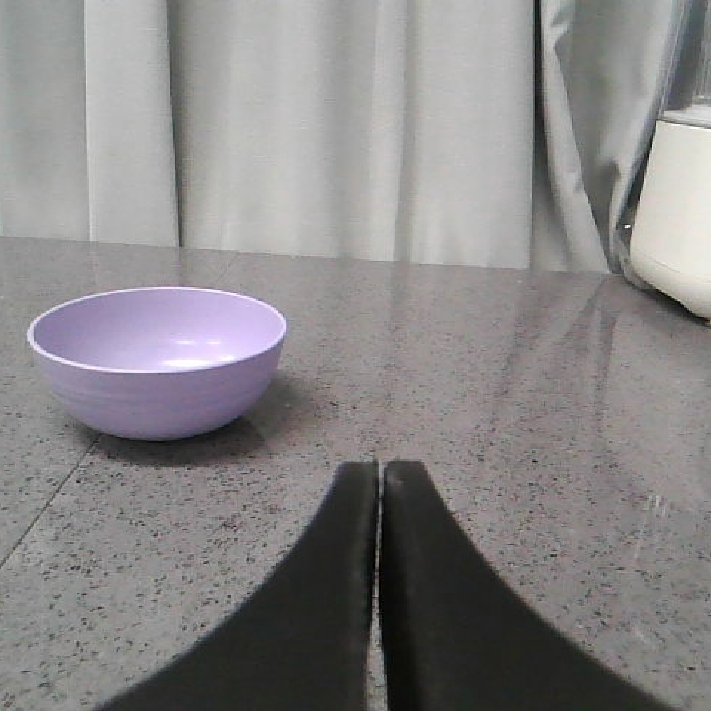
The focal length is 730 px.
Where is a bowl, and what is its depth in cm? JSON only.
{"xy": [157, 336], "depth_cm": 45.6}
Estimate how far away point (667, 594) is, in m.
0.307
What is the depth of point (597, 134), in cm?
79.4
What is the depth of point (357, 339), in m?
0.564
